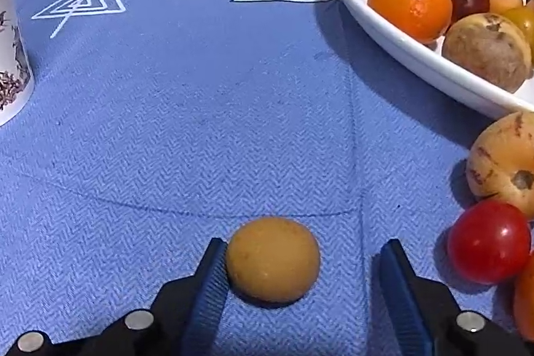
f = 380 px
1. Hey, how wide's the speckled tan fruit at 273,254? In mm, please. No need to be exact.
about 29 millimeters
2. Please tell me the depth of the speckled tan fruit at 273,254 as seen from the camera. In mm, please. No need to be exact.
about 107 millimeters
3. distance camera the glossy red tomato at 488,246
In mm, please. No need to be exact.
about 110 millimeters
